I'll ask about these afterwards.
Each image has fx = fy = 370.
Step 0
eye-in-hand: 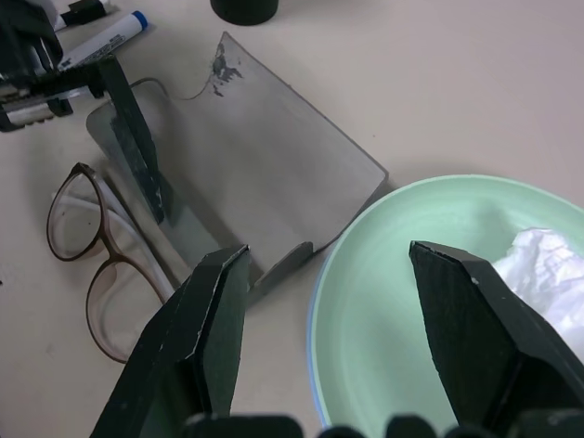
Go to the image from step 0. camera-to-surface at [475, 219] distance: 22.3 cm
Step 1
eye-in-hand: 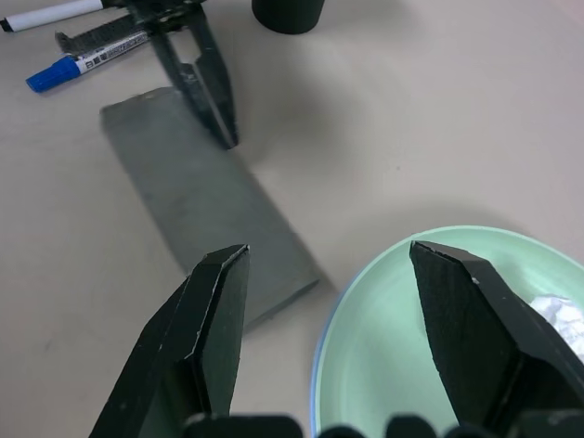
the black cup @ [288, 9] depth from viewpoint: 25.8 cm
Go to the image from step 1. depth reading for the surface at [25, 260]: 19.0 cm
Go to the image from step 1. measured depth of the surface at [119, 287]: 19.0 cm
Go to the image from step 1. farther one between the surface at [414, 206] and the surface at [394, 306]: the surface at [414, 206]
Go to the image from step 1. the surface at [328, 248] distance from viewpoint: 21.2 cm
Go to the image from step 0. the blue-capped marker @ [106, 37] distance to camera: 25.8 cm
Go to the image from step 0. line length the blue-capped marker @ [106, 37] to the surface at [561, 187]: 33.3 cm
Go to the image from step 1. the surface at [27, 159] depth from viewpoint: 21.2 cm
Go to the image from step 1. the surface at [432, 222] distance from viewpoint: 23.2 cm
